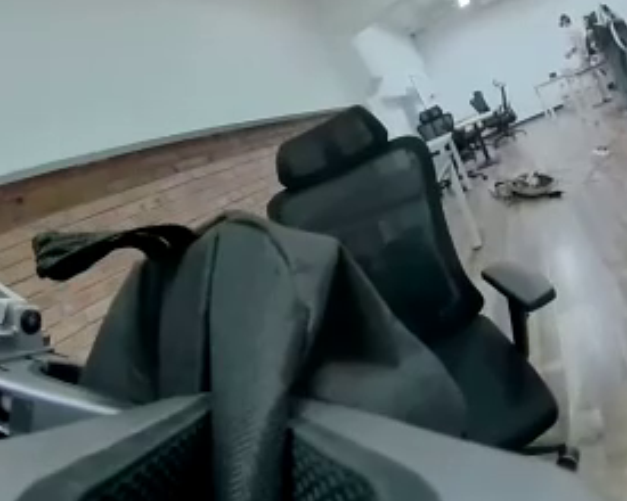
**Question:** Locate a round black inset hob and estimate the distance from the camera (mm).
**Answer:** I can't spot any round black inset hob.

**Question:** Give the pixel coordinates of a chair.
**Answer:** (425, 267)

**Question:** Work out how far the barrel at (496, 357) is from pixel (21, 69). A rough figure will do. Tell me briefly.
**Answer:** I'd need a view that shows the barrel, and this one doesn't.

